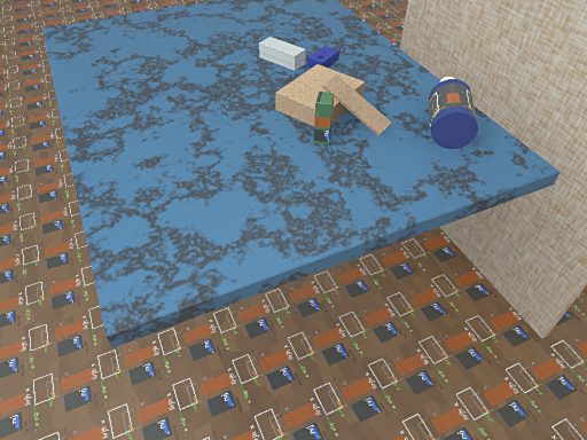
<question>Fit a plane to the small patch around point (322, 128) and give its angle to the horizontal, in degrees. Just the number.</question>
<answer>89</answer>
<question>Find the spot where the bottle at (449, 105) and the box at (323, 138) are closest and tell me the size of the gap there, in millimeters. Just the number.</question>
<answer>158</answer>
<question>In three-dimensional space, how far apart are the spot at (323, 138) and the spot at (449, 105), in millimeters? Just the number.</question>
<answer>201</answer>
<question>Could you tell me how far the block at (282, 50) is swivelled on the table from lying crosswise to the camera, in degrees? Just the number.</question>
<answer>37</answer>
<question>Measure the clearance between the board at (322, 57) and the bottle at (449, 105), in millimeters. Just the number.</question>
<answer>224</answer>
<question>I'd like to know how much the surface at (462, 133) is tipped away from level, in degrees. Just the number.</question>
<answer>90</answer>
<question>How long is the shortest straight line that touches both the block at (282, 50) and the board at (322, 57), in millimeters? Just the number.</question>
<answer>9</answer>
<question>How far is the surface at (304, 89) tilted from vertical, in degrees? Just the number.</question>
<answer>90</answer>
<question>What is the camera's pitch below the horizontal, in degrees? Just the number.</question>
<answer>46</answer>
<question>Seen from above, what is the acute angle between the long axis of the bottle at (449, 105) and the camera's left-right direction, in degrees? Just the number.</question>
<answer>81</answer>
